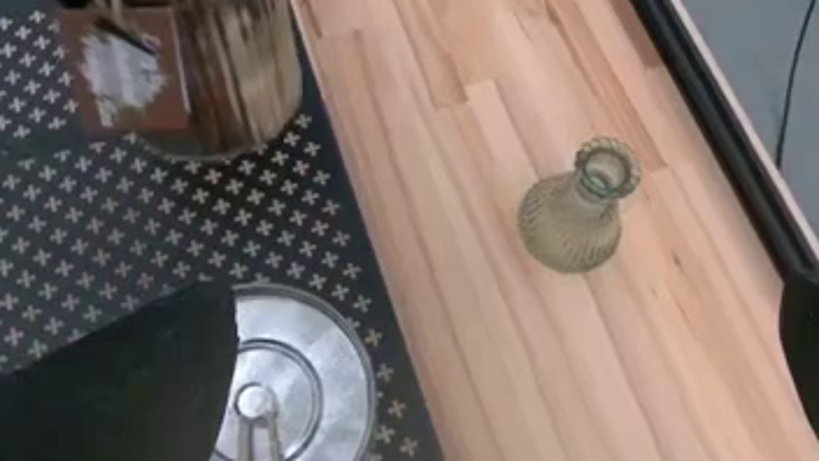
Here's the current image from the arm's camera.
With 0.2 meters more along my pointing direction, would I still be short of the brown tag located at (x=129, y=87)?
Nope.
